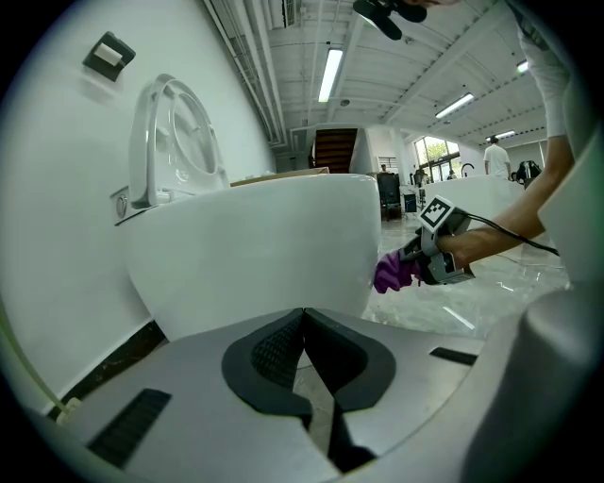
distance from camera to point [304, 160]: 444.4 cm
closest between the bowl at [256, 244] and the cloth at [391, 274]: the bowl
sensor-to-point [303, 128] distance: 310.1 cm
